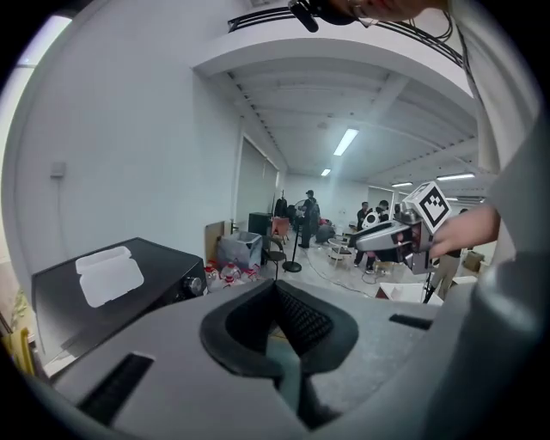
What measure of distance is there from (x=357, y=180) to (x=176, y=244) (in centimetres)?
675.5

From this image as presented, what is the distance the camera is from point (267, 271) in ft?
8.15

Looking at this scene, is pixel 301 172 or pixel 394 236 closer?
pixel 394 236

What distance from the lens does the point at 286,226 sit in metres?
4.16

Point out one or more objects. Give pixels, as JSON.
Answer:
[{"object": "machine", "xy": [69, 302]}]

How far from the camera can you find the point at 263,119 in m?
2.28

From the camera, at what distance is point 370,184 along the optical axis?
520.2 cm

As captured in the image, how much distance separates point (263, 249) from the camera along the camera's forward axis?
7.065 ft

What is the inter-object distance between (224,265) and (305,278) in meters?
1.54

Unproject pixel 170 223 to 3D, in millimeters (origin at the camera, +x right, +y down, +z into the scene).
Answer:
(-968, 62, 1033)

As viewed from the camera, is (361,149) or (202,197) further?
(361,149)

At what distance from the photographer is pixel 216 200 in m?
1.69

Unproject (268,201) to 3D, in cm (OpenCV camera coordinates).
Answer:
(-19.0, -59.3, 482.4)

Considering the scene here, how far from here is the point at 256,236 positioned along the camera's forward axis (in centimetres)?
210.1

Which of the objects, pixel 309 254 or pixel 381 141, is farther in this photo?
pixel 309 254

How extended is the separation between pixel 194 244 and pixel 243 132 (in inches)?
76.55

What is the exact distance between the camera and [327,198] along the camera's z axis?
5.72m

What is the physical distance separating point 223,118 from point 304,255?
3484 millimetres
